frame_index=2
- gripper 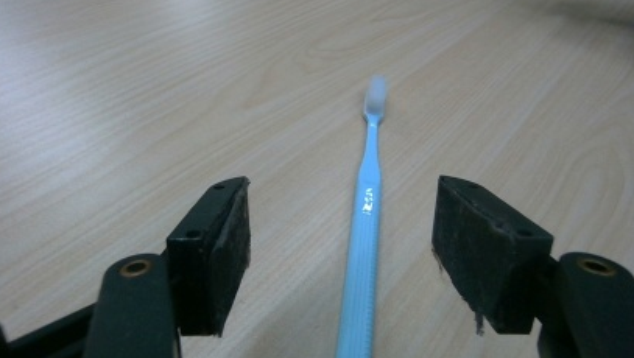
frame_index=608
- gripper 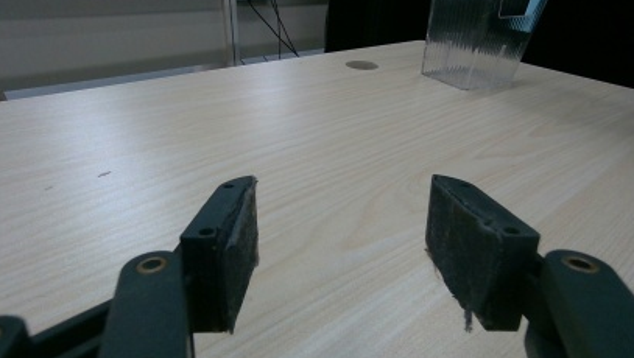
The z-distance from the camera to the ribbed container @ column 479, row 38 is 0.381 metres.
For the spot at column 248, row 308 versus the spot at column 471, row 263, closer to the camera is the spot at column 471, row 263.
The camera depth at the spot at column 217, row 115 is 0.327 metres.
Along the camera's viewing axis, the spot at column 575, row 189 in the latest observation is 0.249 metres out.
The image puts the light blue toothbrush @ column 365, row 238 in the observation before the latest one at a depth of 0.153 metres.
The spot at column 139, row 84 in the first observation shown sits 0.218 metres from the camera.
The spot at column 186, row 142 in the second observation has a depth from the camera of 0.280 metres.
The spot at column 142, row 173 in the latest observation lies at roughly 0.241 metres from the camera.
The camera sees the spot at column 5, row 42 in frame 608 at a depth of 1.041 metres.
